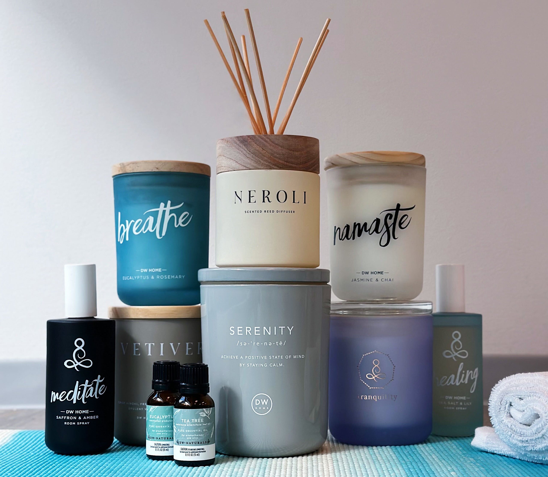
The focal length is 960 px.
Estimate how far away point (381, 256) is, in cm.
75.5
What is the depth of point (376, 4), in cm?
96.2
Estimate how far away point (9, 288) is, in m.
0.988
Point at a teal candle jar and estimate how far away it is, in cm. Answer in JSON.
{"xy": [160, 230], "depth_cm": 76.3}
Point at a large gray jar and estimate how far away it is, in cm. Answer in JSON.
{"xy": [267, 358], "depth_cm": 71.1}
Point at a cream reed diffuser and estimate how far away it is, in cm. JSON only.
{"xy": [265, 171], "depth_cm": 72.4}
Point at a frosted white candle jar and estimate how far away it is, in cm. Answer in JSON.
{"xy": [376, 224], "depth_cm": 75.5}
